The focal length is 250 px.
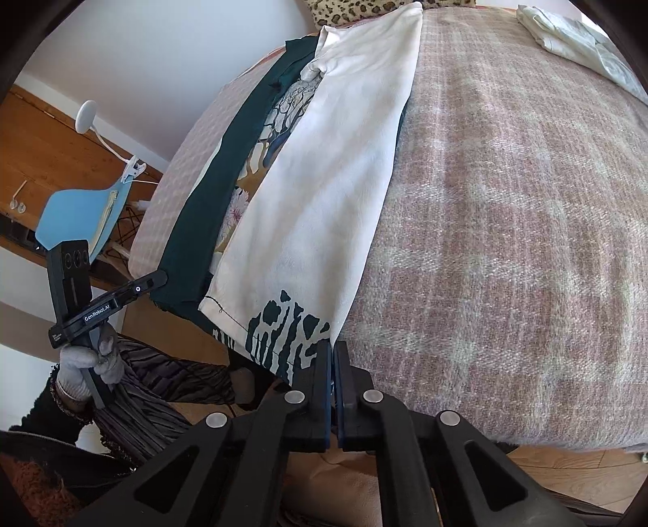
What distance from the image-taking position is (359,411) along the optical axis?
0.07m

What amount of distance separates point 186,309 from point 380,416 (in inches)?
8.17

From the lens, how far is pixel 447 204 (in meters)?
0.12

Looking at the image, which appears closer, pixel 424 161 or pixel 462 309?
pixel 462 309

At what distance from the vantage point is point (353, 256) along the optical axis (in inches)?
5.23

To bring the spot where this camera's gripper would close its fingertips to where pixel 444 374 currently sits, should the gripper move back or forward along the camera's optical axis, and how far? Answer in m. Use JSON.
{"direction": "back", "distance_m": 0.030}

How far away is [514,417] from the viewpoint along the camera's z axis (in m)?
0.08

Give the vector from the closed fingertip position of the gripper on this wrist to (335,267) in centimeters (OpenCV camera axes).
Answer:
(0.4, -4.4, 0.8)

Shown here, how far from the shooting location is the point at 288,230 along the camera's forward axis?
0.16 m

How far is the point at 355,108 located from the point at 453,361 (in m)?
0.20

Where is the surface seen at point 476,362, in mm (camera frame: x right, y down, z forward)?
(67, 36, 93)

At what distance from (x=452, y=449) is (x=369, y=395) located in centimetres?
3.3

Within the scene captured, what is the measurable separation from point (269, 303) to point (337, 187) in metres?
0.09

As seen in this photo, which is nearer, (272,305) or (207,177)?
(272,305)

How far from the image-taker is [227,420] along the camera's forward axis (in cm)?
6.3

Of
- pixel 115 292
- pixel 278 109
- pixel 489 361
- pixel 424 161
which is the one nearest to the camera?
pixel 489 361

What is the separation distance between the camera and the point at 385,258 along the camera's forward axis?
5.00 inches

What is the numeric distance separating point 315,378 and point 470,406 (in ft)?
0.24

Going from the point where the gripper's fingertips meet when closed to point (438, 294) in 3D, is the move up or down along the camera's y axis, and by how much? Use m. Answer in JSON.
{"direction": "up", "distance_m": 0.031}

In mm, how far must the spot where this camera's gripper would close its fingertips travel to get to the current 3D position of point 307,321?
21

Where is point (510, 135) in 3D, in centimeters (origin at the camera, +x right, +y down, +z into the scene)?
(11.7, -9.3, 10.5)

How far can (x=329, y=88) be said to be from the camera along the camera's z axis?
0.20 metres

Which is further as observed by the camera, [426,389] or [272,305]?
[272,305]

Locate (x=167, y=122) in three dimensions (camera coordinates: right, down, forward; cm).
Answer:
(-88.3, -88.4, 96.3)

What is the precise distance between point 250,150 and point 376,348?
0.24 m

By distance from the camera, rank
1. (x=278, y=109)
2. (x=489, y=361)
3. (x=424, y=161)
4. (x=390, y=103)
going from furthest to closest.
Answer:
(x=278, y=109)
(x=390, y=103)
(x=424, y=161)
(x=489, y=361)

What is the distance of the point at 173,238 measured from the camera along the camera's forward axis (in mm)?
261
